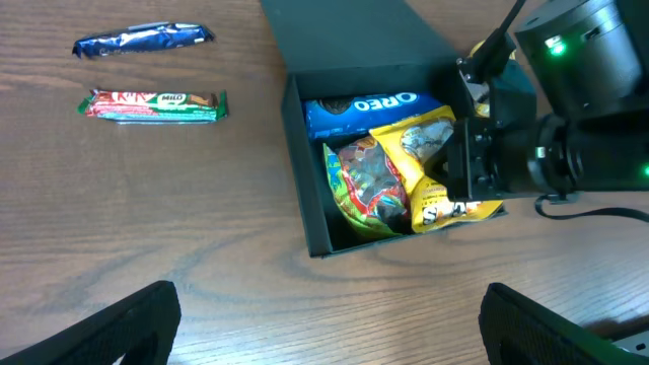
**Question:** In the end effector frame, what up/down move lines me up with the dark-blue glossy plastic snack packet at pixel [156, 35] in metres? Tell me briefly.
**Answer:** 0.060 metres up relative to the gripper axis.

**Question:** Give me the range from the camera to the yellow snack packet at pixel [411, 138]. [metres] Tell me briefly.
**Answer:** Maybe 0.360 metres.

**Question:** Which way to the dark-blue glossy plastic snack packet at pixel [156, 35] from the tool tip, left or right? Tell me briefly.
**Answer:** From what I can see, left.

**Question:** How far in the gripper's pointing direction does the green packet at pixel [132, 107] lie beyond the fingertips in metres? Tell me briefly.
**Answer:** 0.260 metres along the approach axis.

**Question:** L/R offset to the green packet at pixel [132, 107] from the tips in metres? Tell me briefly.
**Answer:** Maybe 0.198 metres left.

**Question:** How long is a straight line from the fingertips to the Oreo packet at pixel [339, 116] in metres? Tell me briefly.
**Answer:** 0.287 metres from the fingertips.

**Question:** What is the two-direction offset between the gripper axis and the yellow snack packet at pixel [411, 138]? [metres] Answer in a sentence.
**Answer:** Move the gripper 0.092 metres right and 0.042 metres down.

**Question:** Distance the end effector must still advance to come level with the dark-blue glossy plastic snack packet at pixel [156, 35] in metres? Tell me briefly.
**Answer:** About 0.319 metres, forward only.

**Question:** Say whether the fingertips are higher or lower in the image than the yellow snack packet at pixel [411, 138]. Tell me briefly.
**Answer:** The fingertips are lower in the image.

